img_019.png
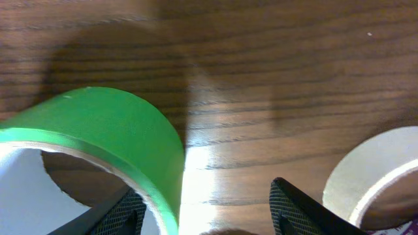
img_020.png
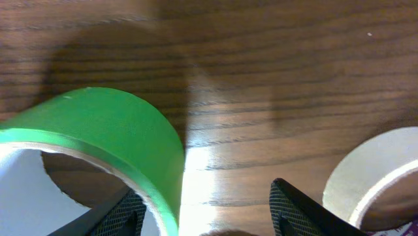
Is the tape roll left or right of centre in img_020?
right
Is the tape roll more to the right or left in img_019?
right
